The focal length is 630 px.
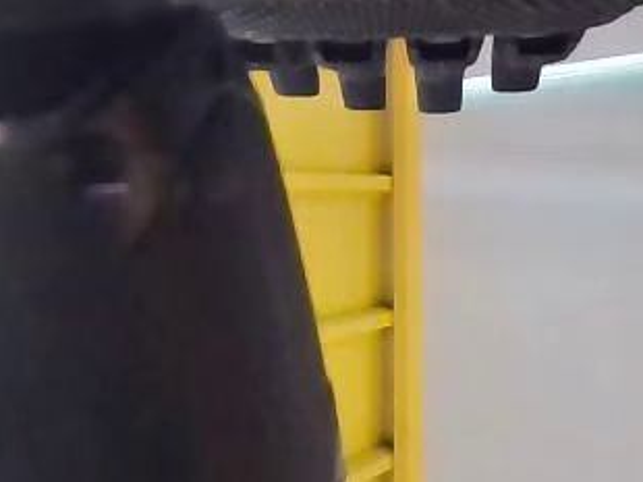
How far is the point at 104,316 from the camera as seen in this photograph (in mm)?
52

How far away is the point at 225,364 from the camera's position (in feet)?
0.197

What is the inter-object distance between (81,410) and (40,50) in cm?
3.0

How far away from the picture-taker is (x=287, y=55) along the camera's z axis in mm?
127

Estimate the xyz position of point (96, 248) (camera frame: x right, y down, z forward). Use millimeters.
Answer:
(-17, 1, 50)

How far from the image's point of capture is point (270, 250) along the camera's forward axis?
6.4 cm

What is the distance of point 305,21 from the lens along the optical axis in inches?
3.22

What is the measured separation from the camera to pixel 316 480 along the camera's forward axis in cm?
7.3

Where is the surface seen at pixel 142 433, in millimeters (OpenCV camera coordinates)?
(-15, 16, 57)

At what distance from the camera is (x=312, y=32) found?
0.289 ft

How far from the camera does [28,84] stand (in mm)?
50

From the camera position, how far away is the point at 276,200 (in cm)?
6.5

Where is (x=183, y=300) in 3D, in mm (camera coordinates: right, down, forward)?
(-12, 5, 56)
